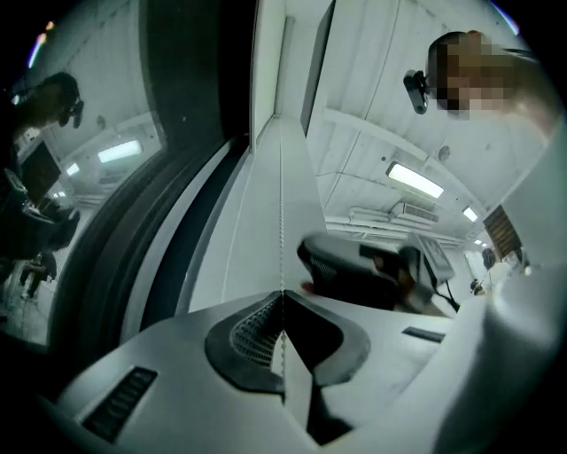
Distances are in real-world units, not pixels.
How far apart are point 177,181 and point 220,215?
0.361 feet

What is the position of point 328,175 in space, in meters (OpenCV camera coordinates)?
(0.605, -0.696, 1.693)

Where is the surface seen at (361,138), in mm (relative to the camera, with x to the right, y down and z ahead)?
(902, -1011, 1247)

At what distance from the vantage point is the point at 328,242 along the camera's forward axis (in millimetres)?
129

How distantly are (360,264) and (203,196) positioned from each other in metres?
0.288

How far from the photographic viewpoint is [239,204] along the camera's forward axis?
29.8 centimetres

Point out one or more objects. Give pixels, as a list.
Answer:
- bead chain (281,207)

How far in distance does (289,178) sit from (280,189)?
2.37 inches

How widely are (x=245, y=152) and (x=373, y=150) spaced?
1690 mm

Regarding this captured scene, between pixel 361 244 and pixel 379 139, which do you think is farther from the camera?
pixel 379 139

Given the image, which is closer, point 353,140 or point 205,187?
point 205,187

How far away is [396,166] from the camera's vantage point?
1.125m

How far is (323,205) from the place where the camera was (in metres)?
2.165

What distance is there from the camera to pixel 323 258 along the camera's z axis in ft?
0.390

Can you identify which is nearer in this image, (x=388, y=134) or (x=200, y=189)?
(x=200, y=189)

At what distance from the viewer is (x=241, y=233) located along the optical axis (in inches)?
10.06

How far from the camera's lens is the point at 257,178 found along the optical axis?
364mm

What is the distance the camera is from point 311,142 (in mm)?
1173
